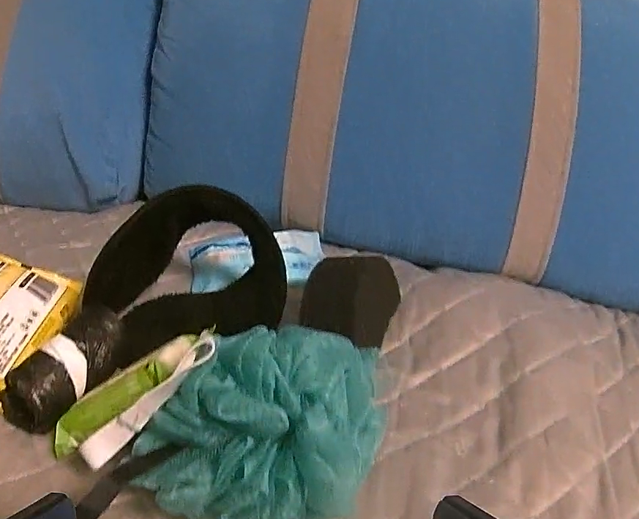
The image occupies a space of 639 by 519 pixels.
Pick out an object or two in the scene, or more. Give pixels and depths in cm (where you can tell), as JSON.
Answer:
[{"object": "black headband", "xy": [184, 273]}, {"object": "green wipes pack", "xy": [118, 401]}, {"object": "teal bath pouf", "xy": [265, 438], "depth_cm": 23.4}, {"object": "white band", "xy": [68, 361]}]

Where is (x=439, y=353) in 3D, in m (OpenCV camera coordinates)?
(0.093, 0.070, 0.410)

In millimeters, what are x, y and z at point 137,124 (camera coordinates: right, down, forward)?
(-194, -154, 570)

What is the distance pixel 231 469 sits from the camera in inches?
9.08

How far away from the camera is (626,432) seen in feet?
1.158

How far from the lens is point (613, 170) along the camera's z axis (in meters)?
0.467

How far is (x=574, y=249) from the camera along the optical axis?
0.494 m

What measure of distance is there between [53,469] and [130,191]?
37.4 cm

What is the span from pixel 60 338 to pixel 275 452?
0.182 m

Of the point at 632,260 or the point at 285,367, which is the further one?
the point at 632,260

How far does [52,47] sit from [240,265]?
0.341 metres

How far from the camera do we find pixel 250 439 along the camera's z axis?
9.30 inches

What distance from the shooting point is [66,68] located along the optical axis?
53.9cm

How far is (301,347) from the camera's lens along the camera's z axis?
25.0 cm

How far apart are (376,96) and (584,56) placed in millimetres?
207

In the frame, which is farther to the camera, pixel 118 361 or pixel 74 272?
pixel 74 272

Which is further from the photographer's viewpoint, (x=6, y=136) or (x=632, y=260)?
(x=6, y=136)

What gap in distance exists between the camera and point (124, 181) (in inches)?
22.78
